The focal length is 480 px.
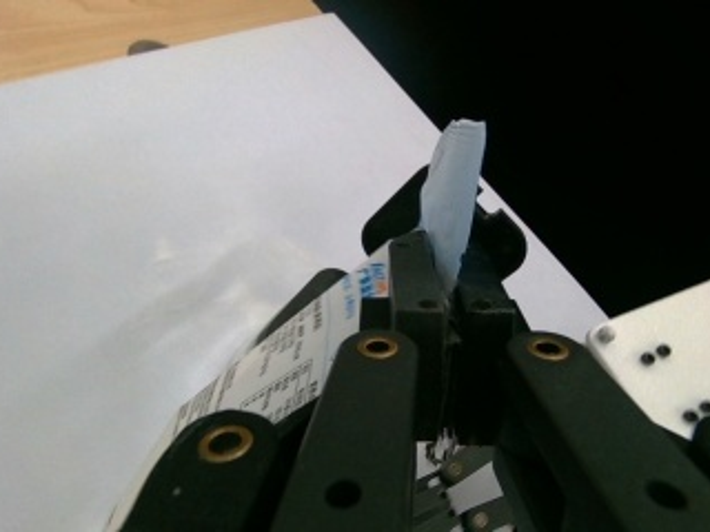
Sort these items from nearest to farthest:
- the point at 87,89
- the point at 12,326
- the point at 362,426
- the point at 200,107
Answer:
the point at 362,426, the point at 12,326, the point at 87,89, the point at 200,107

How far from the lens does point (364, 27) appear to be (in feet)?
2.40

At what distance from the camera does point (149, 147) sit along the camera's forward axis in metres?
0.34

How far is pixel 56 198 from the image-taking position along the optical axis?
294mm

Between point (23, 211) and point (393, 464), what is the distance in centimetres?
30.2

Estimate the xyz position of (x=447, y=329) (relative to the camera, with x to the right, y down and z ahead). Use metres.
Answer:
(0.017, 0.011, 0.086)

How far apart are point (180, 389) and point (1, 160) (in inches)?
6.60

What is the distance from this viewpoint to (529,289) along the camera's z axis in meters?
0.50

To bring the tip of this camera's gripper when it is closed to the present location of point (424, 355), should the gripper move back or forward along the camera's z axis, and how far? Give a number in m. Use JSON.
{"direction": "back", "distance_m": 0.028}

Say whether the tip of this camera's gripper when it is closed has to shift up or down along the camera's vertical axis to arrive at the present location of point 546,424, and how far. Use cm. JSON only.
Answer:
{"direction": "down", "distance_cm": 1.8}

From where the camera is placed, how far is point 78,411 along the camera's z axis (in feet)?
0.82

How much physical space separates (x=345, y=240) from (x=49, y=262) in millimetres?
204

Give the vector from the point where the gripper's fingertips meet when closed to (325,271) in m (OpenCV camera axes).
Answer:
(-0.033, 0.001, 0.155)

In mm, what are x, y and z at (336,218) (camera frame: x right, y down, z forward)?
(-15, -40, 405)

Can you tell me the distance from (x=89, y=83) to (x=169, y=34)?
0.12 m

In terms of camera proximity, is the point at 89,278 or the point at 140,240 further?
the point at 140,240

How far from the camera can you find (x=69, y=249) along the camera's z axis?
0.28 m

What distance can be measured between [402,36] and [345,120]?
37.9cm

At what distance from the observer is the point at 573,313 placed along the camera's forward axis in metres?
0.53

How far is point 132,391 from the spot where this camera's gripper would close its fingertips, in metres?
0.22

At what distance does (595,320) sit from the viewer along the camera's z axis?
1.782ft

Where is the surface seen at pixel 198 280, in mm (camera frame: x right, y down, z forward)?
(-100, 9, 316)

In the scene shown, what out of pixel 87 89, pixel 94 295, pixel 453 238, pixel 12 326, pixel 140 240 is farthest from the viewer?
pixel 87 89

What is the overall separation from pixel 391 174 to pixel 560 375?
1.376 feet

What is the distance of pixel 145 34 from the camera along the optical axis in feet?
1.37

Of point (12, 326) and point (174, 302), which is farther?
point (174, 302)

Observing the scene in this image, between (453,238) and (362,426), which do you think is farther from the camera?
(453,238)
